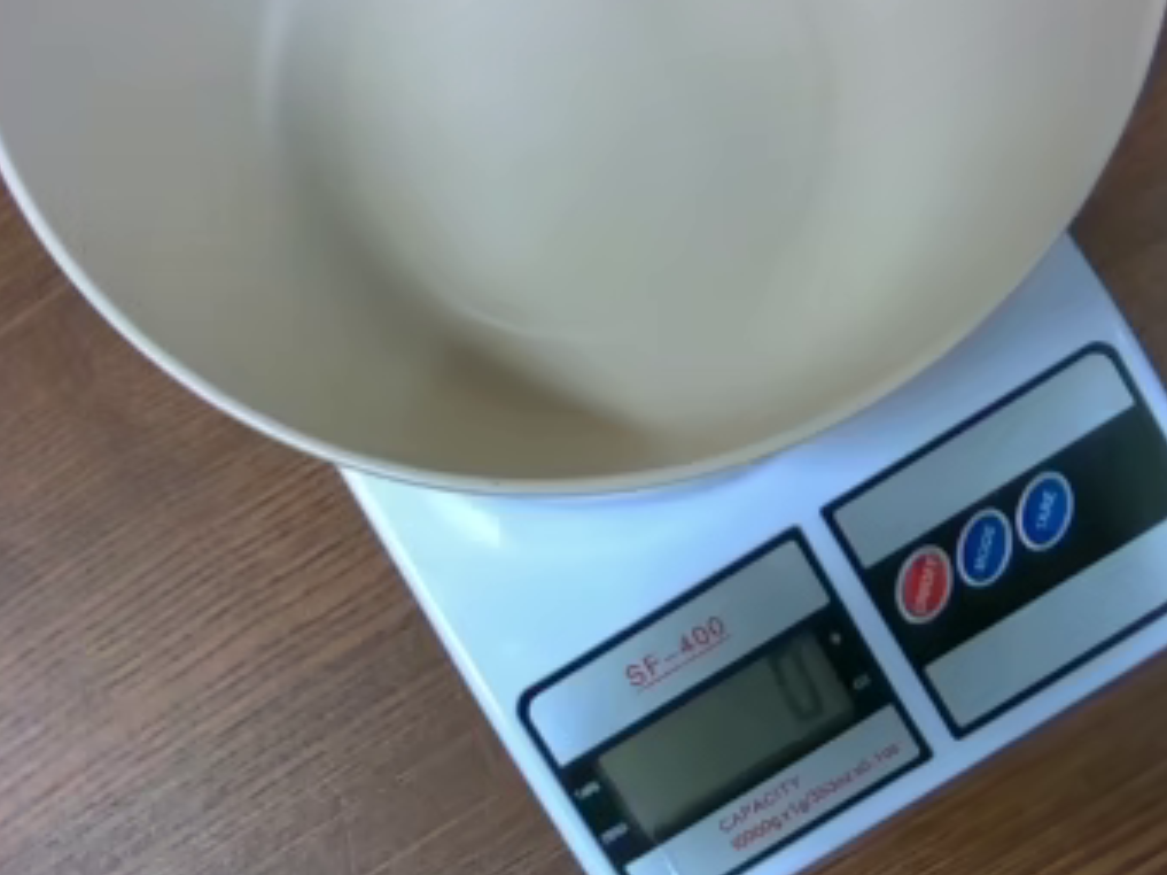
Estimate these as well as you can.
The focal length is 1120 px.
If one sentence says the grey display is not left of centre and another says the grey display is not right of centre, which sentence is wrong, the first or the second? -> The second.
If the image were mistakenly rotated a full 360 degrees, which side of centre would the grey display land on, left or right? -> Right.
